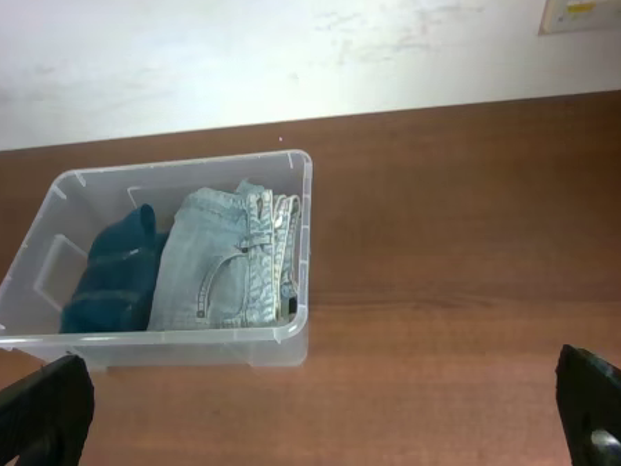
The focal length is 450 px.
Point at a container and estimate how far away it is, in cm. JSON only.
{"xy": [91, 197], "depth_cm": 70.1}
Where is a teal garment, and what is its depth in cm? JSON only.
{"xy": [109, 306], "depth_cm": 59.6}
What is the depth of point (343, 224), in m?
0.710
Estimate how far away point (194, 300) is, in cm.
53.7
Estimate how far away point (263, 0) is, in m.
0.711
